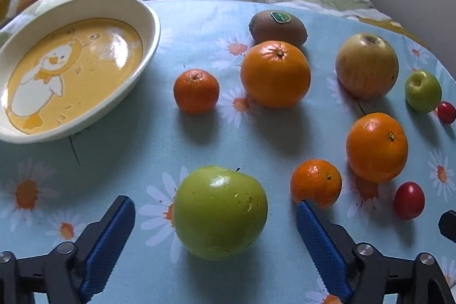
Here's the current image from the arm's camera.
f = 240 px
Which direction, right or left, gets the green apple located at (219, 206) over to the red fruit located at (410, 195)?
right

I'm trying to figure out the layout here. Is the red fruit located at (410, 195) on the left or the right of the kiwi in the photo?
right

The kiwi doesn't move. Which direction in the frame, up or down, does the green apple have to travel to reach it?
up

